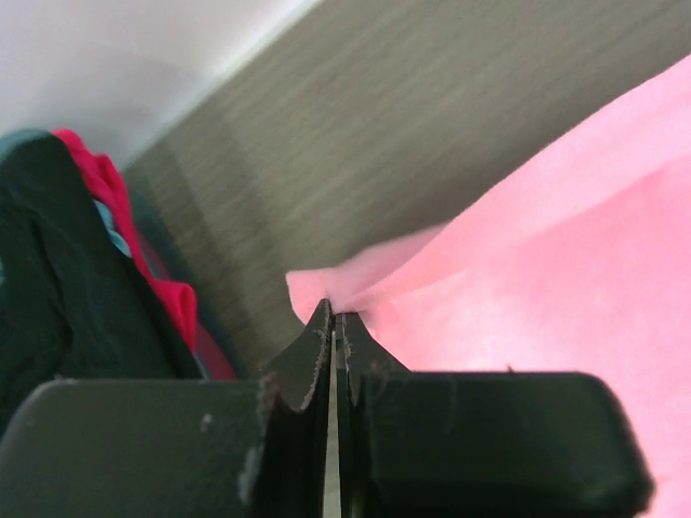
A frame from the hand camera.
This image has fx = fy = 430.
pixel (43, 36) observed depth:
23.6 centimetres.
pixel (276, 195) observed depth:
29.6 centimetres.
pixel (623, 358) observed depth:
21.5 centimetres.
pixel (48, 276) observed depth:
23.9 centimetres.
pixel (573, 84) observed depth:
22.9 centimetres.
pixel (26, 373) observed depth:
28.4 centimetres.
pixel (573, 117) range from camera:
22.9 centimetres.
